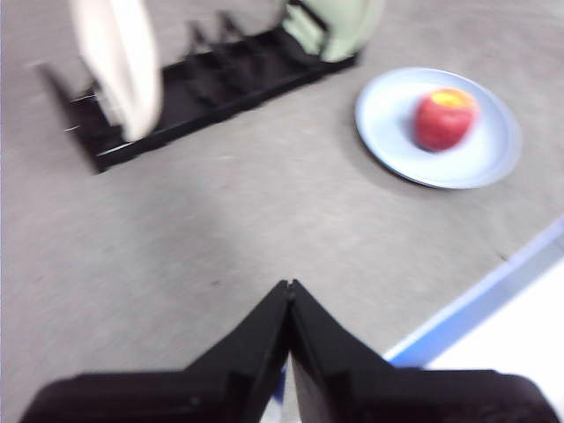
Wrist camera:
> What is the distance between the camera and the spot at (550, 70) in meters? Use a full sentence.
The estimated depth of the spot at (550, 70) from the camera is 0.608 metres.
> Tell me the distance from the viewpoint to the spot at (326, 161). I need it in meters. Use a full sentence.
The distance from the camera to the spot at (326, 161) is 0.507 metres.
> Say the depth of the spot at (40, 98). I need it in meters. Use a full sentence.
The spot at (40, 98) appears at a camera distance of 0.544 metres.
